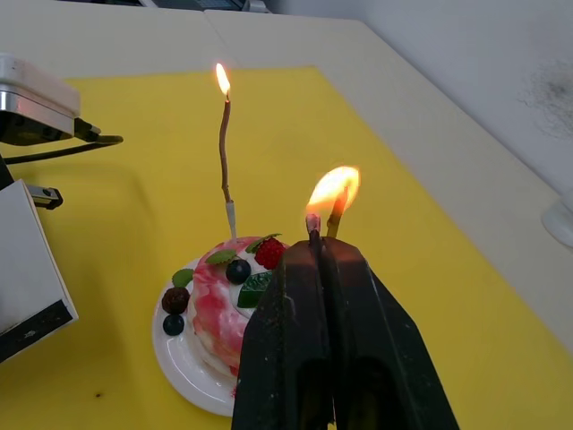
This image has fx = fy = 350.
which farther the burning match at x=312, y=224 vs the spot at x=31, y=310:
The spot at x=31, y=310
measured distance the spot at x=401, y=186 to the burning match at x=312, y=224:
13.6 inches
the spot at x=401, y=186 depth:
16.8 inches
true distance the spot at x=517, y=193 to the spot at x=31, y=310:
22.5 inches
